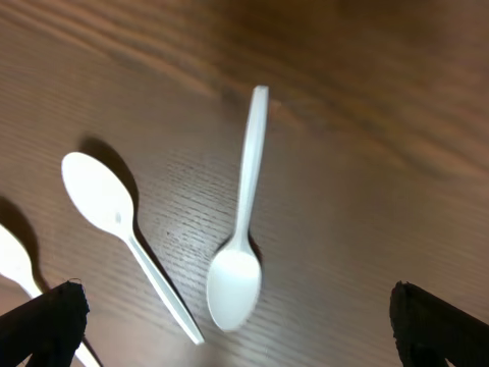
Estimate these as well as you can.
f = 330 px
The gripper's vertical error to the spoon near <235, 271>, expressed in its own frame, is 3in down.
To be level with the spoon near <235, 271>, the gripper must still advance 4in.
